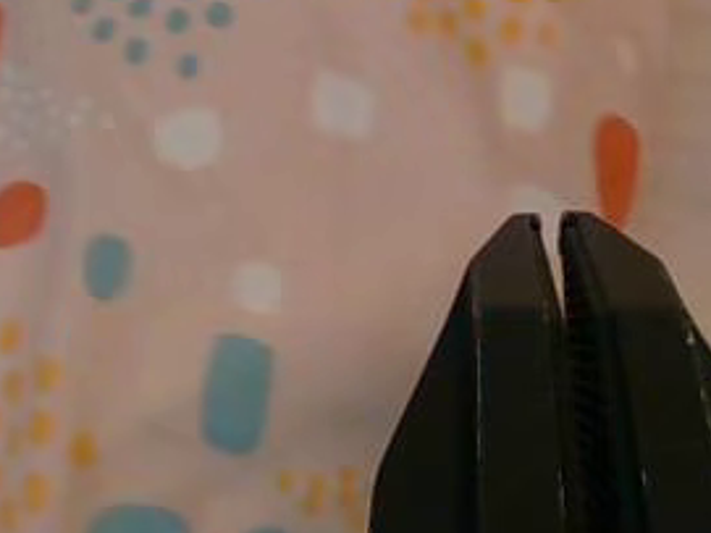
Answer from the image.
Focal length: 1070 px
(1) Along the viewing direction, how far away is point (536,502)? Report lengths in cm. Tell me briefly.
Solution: The distance from the camera to point (536,502) is 7.2cm.
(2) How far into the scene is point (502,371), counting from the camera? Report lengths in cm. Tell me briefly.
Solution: The z-distance from the camera to point (502,371) is 8.1cm.
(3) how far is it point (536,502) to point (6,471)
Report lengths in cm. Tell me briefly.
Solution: The vector from point (536,502) to point (6,471) has a length of 21.8cm.
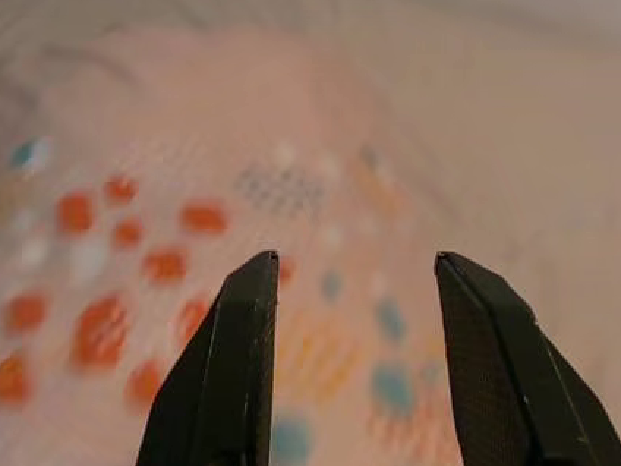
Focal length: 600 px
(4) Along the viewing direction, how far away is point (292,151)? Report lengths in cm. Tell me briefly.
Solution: The distance from the camera to point (292,151) is 43.8cm.
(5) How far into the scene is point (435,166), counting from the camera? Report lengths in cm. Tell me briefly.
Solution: The z-distance from the camera to point (435,166) is 65.6cm.
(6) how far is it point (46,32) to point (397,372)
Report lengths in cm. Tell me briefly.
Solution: The vector from point (46,32) to point (397,372) has a length of 70.6cm.
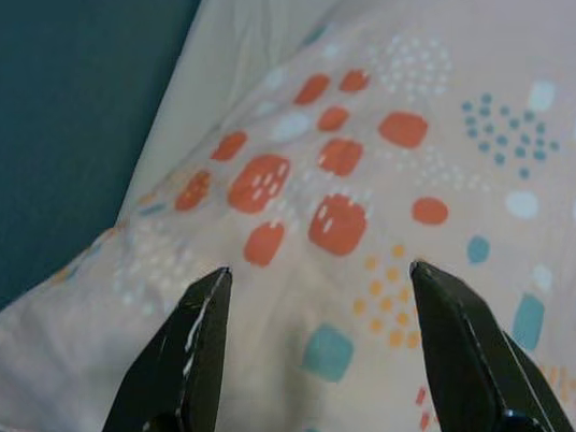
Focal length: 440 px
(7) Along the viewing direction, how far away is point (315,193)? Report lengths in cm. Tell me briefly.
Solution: The distance from the camera to point (315,193) is 26.3cm.
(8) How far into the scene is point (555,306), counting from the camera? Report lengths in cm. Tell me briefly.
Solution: The z-distance from the camera to point (555,306) is 23.3cm.
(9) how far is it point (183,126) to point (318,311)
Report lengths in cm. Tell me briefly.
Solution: The vector from point (183,126) to point (318,311) has a length of 37.1cm.
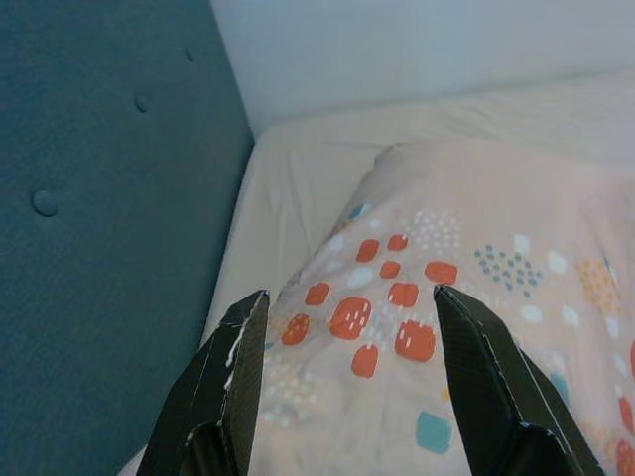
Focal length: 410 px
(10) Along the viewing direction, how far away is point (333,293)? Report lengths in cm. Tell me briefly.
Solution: The distance from the camera to point (333,293) is 38.3cm.
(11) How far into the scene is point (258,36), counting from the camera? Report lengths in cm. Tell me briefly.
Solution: The z-distance from the camera to point (258,36) is 85.6cm.
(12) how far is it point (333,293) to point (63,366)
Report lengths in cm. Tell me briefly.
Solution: The vector from point (333,293) to point (63,366) has a length of 23.2cm.
